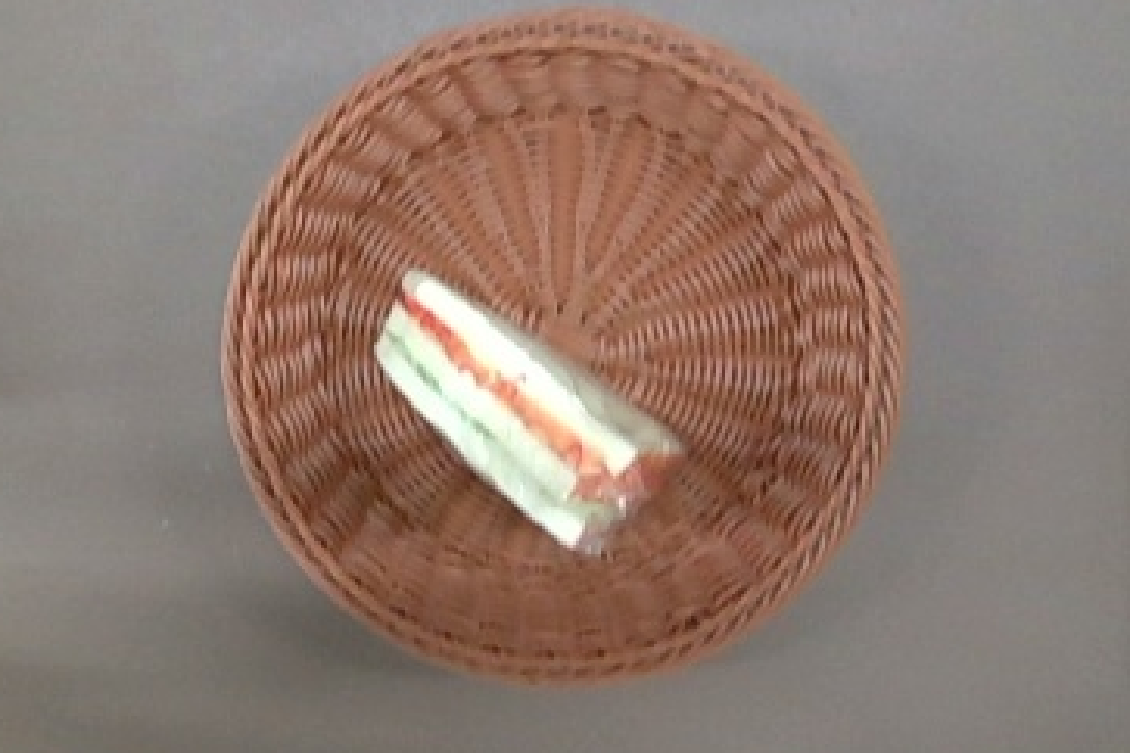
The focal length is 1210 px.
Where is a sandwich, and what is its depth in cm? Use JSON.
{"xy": [524, 412], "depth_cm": 47.7}
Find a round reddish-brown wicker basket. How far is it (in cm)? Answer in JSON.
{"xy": [754, 175], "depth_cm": 53.2}
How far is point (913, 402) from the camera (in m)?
0.577
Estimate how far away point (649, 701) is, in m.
0.604
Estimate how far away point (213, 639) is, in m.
0.601
